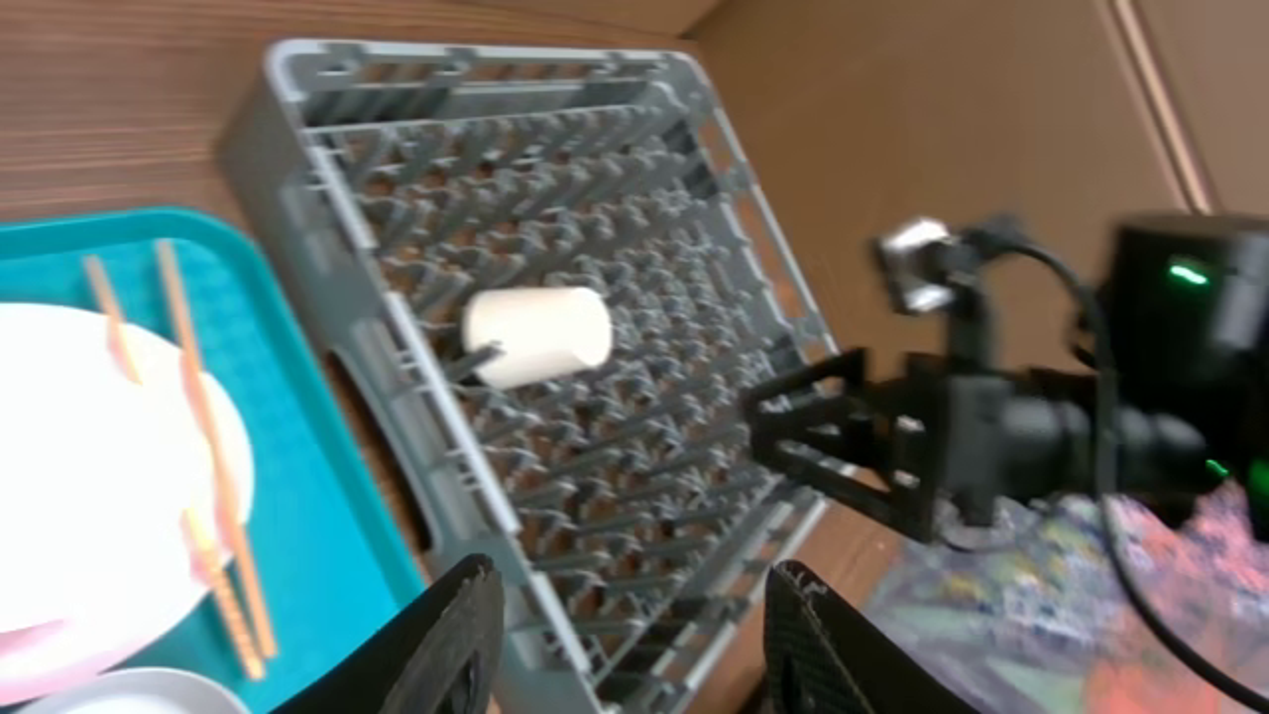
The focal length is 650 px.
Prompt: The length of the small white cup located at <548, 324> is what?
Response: Roughly 4.2 in.

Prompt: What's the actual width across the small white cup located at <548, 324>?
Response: Roughly 2.6 in.

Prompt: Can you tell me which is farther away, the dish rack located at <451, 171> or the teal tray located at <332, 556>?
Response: The dish rack.

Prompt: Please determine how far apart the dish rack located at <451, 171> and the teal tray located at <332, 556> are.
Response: Roughly 12.6 in.

